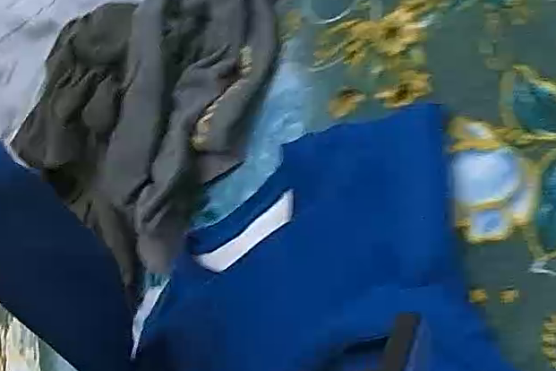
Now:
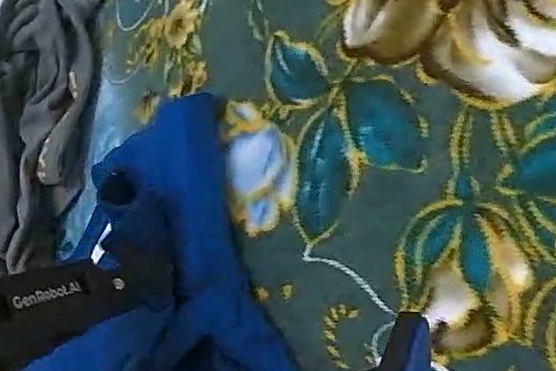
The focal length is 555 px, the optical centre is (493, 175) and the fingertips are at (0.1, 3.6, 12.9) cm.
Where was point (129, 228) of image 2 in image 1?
[322, 213]
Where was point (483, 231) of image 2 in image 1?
out of view
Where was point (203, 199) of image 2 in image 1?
[419, 201]
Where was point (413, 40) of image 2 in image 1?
out of view
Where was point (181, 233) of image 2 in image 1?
[385, 227]
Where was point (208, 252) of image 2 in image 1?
[417, 249]
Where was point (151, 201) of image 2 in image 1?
[353, 192]
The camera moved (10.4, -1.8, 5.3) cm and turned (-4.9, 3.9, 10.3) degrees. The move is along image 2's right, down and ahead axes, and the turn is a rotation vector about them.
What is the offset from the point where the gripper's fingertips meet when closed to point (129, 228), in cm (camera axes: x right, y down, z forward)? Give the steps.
Match in image 1: (322, 213)
Lens distortion: too large to triangulate
Depth ≈ 25.6 cm
Right of the camera ≈ -20.1 cm
Down from the camera ≈ 2.9 cm
From the fingertips = (right, down, depth) − fingertips = (-20.1, 2.9, 25.6) − (0.1, 3.6, 12.9) = (-20.2, -0.7, 12.7) cm
Between the fingers? no
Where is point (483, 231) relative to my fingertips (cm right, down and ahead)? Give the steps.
Match in image 1: out of view, so can't triangulate
Depth ≈ 23.0 cm
Right of the camera = (x − centre x) × depth ÷ focal length = (483 − 493) × 23.0 ÷ 555 = -0.4 cm
Down from the camera = (y − centre y) × depth ÷ focal length = (231 − 175) × 23.0 ÷ 555 = 2.3 cm
From the fingertips = (right, down, depth) − fingertips = (-0.4, 2.3, 23.0) − (0.1, 3.6, 12.9) = (-0.5, -1.3, 10.1) cm
Between the fingers? no
